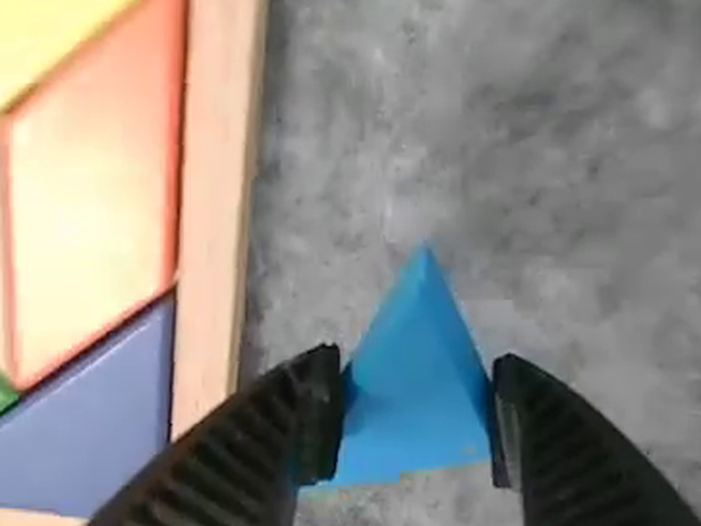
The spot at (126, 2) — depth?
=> about 128 mm
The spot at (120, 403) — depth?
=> about 157 mm
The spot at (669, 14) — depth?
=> about 127 mm
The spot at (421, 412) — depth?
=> about 126 mm
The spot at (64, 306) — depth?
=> about 149 mm
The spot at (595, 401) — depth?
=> about 157 mm
